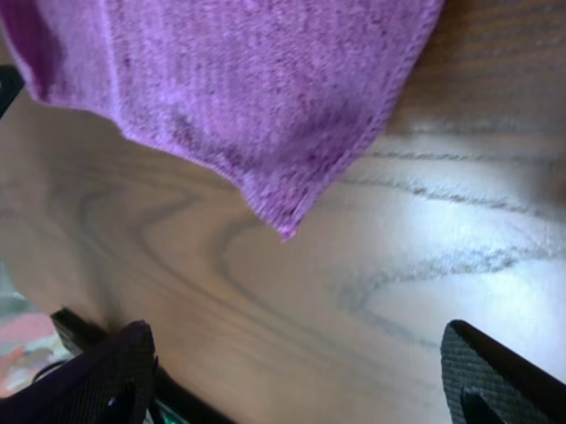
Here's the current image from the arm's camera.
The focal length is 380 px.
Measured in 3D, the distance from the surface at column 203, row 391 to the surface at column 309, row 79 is 286 mm.
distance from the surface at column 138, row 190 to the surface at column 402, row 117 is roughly 195 mm
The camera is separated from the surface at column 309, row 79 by 133 mm.
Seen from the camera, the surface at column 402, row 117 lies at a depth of 120 mm.
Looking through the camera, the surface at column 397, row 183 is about 130 mm away.
